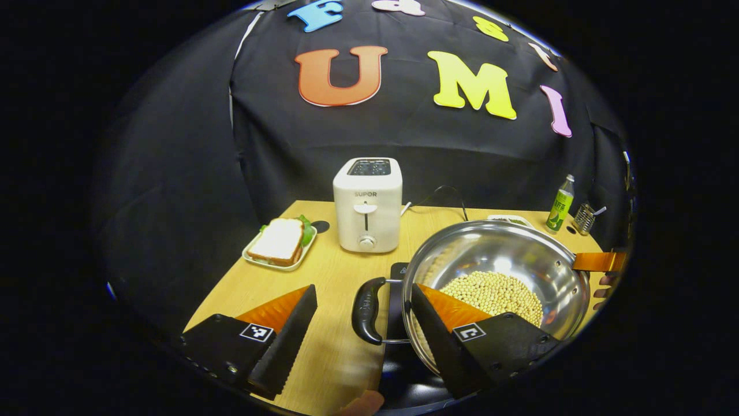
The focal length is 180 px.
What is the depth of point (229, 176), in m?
0.488
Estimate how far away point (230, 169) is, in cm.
48.5
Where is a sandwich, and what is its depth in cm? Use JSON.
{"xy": [275, 250], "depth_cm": 28.6}
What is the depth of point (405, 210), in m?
0.481
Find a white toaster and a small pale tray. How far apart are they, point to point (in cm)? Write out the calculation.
White toaster: pixel (368, 181), depth ≈ 28.6 cm
Small pale tray: pixel (247, 257), depth ≈ 29.0 cm
Difference in the image plane ≈ 27.8 cm
Depth difference = 29.0 - 28.6 = 0.4 cm
Total distance = √(difference in the image plane² + depth difference²) = √(27.8² + 0.4²) = 27.8 cm
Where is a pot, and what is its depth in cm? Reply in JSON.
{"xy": [476, 246], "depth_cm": 22.0}
